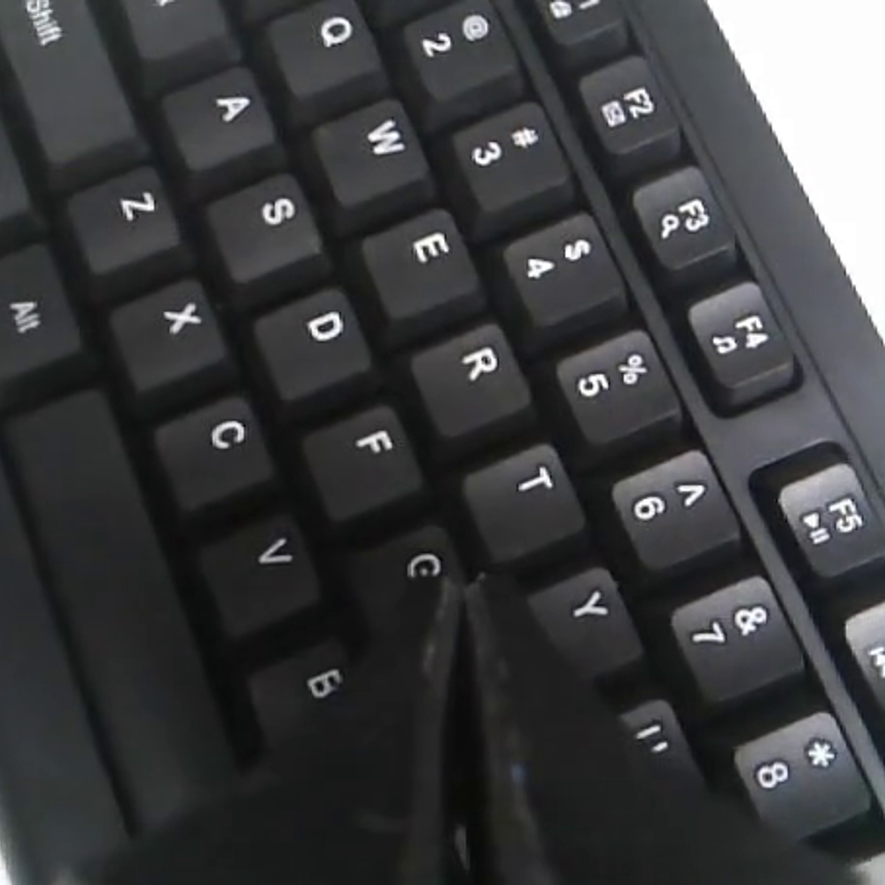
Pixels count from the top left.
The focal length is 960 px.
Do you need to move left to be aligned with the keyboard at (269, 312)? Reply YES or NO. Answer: YES
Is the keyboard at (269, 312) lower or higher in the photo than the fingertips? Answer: higher
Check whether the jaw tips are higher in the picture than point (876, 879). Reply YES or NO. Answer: YES
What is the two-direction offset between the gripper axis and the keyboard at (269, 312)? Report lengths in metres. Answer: 0.028 m to the left and 0.040 m up
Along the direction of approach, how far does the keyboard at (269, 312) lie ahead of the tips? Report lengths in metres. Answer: 0.038 m
